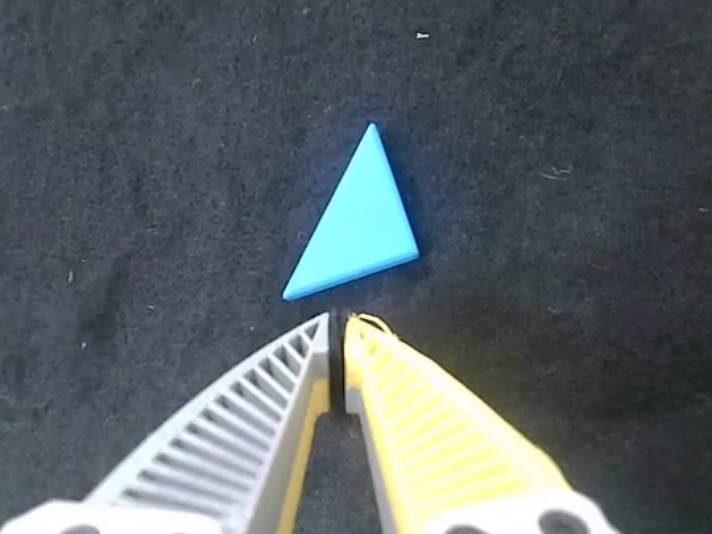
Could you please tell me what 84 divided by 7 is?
84 divided by 7 is 12.
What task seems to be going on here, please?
Possibly picking up a flat blue piece
At what distance from the camera does point (667, 423) appear? Use m. Answer in JSON.
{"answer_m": 0.129}
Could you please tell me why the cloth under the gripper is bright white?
The cloth is actually black, not bright white.
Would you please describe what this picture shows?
A gripper with one grey and one yellow ribbed finger points toward a flat blue triangular piece lying on black fabric.
I want to know how far point (568, 38) is from the camera. Use m. Answer in JSON.
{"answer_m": 0.142}
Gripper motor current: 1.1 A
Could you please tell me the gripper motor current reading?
1.1 A
